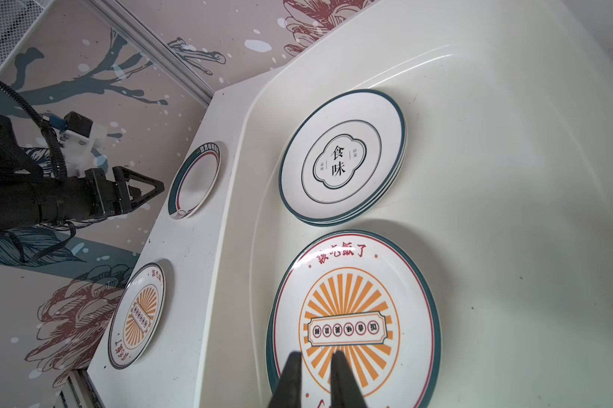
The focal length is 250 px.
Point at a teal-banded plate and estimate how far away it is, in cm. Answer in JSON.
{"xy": [196, 177], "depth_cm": 57.7}
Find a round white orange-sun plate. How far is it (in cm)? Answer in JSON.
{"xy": [136, 317], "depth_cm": 49.3}
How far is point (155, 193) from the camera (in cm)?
43.3
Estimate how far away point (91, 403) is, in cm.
48.4
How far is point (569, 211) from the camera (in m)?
0.196
